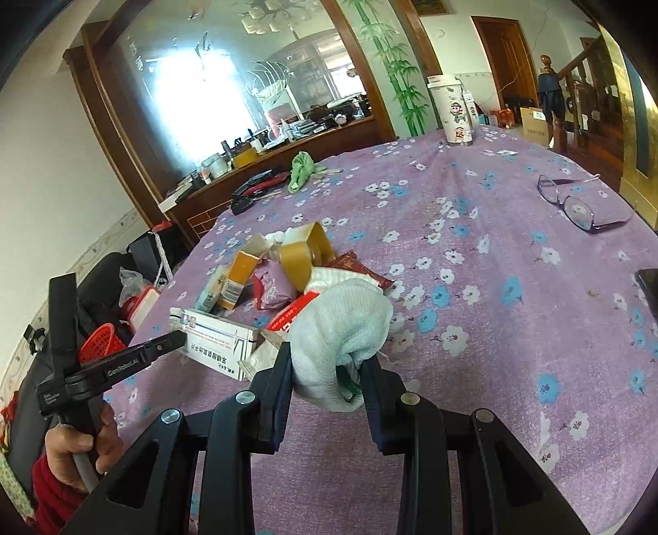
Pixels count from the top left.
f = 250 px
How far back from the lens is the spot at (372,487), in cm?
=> Depth: 11.4 centimeters.
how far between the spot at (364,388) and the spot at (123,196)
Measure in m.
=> Just about 2.033 meters.
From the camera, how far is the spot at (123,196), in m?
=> The spot at (123,196) sits about 1.318 meters away.
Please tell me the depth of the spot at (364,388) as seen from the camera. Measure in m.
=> Roughly 0.092 meters from the viewpoint.
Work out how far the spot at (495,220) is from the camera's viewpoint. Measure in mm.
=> About 245 millimeters.
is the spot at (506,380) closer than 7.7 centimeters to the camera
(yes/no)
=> No
